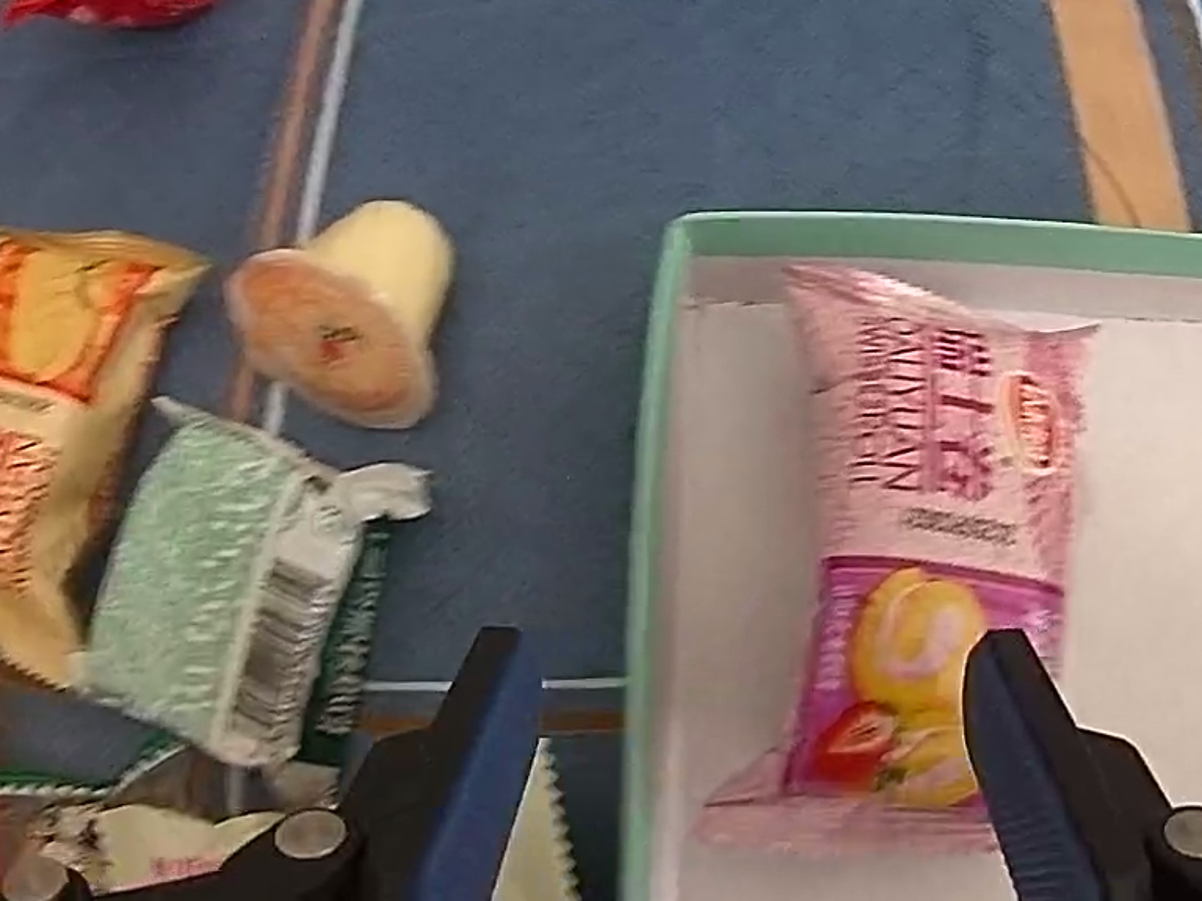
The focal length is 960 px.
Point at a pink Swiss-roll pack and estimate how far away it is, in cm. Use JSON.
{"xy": [930, 519], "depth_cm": 14.9}
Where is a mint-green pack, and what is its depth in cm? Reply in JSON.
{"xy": [232, 582], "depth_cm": 15.6}
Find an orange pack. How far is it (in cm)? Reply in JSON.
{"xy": [28, 408], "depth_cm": 16.2}
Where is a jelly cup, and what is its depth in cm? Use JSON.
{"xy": [348, 314], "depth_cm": 16.9}
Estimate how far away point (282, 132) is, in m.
0.219
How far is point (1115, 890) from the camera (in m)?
0.068
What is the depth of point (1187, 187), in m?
0.217
